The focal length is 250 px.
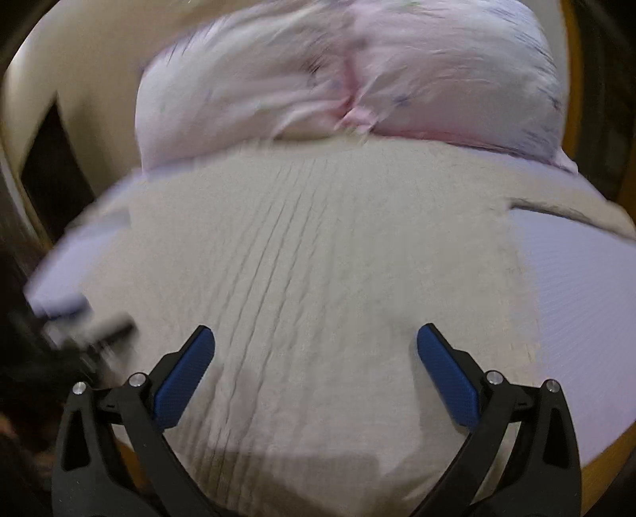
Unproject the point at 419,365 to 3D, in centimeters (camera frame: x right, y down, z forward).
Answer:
(5.3, 5.4, 11.0)

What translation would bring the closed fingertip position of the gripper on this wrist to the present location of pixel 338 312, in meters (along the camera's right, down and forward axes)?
(0.012, -0.007, 0.013)

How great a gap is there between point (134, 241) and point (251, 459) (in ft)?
0.941

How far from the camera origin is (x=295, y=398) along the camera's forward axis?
110 mm

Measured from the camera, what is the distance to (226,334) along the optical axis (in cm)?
14.3

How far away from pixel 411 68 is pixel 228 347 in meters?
0.376

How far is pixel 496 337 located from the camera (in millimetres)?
108

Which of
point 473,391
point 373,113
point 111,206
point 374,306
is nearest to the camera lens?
point 473,391

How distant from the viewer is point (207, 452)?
0.090 m

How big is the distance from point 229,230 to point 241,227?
0.013 metres

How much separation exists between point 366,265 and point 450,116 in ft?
0.912

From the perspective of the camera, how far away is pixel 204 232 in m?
0.229

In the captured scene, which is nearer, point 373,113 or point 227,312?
point 227,312

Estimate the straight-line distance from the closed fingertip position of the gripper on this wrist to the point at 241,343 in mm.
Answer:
48

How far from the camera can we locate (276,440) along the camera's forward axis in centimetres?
9.5

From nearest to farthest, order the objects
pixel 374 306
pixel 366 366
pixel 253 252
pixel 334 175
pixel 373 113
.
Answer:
1. pixel 366 366
2. pixel 374 306
3. pixel 253 252
4. pixel 334 175
5. pixel 373 113

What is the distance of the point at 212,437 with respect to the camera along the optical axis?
0.097 meters

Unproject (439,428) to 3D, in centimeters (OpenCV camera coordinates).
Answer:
(5.8, 7.8, 8.5)

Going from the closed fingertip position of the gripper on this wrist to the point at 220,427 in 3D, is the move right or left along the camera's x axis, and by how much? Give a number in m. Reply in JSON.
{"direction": "left", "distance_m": 0.052}

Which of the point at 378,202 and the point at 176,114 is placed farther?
the point at 176,114

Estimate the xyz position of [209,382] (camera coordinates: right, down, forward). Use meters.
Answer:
(-0.062, 0.070, 0.121)

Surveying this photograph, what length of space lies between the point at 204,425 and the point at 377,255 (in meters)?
0.156

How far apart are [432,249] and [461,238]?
3.1cm

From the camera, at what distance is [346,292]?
152 mm

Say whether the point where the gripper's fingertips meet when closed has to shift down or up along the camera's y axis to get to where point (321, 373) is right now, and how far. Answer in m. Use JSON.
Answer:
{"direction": "down", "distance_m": 0.021}

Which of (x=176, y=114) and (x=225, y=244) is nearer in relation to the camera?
(x=225, y=244)

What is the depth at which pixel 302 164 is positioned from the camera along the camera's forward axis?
0.298 metres
